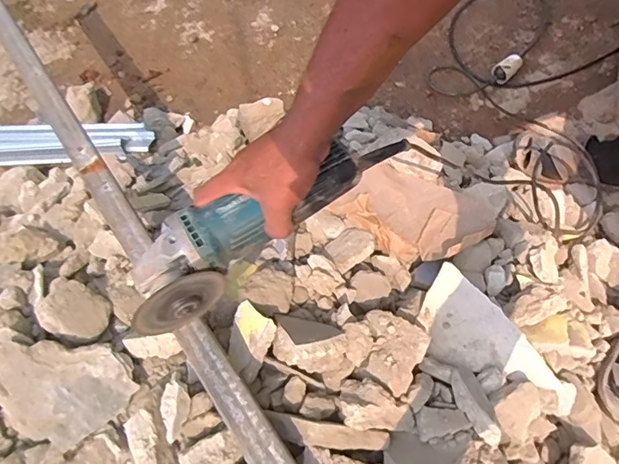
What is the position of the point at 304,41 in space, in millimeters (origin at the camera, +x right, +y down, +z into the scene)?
(-10, -462, 1167)

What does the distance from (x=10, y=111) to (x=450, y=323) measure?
1.113 metres

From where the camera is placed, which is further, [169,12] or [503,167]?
[169,12]

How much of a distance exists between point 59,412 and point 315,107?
0.400m

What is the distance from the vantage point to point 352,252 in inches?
26.89

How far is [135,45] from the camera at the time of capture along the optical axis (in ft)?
3.989

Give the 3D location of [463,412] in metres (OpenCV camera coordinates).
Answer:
(0.171, 0.199, 0.520)

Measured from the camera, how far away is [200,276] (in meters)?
0.425

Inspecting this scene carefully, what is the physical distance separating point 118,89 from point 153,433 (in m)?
0.900

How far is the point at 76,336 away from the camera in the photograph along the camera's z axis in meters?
0.562

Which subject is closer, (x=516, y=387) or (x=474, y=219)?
(x=516, y=387)

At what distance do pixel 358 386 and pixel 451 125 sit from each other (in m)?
0.677

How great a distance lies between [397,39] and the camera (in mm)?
368

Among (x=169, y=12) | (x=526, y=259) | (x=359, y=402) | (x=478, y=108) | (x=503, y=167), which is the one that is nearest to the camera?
(x=359, y=402)

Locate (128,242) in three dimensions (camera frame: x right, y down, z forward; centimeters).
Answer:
(-19.0, 1.1, 52.1)

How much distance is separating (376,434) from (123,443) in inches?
10.25

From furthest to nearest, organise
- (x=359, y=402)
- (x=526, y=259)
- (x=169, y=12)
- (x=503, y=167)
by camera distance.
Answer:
1. (x=169, y=12)
2. (x=503, y=167)
3. (x=526, y=259)
4. (x=359, y=402)

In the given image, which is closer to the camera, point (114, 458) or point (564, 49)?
point (114, 458)

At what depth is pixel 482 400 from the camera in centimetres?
52.0

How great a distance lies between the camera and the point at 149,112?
42.55 inches

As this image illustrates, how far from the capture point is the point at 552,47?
1.047 metres

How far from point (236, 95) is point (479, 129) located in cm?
54.9

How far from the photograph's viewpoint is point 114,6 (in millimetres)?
1274
